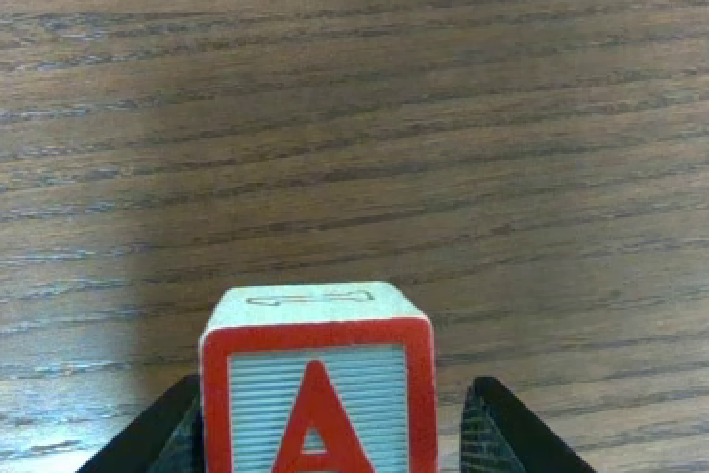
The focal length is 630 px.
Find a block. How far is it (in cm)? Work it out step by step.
Position in the image: (316, 350)
Endpoints: (205, 411), (435, 406)
Span in pixels = sqrt((435 - 205)^2 + (411 - 406)^2) = 230 px
Actual span ≈ 2.9 cm
Distance from the camera = focal length * actual span / span in pixels = 630 * 2.9 / 230 = 7.9 cm
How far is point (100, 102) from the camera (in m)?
0.105
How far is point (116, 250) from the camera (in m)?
0.106
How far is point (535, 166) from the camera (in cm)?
11.2
